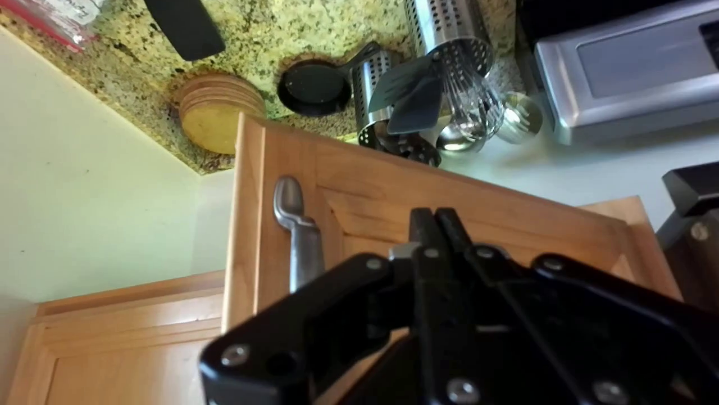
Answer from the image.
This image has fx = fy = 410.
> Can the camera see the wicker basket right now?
No
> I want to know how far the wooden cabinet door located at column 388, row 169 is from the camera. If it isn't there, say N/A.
24.6 cm
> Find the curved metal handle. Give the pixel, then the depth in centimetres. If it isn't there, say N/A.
column 306, row 253, 16.5 cm
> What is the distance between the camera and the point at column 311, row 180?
21.3 cm
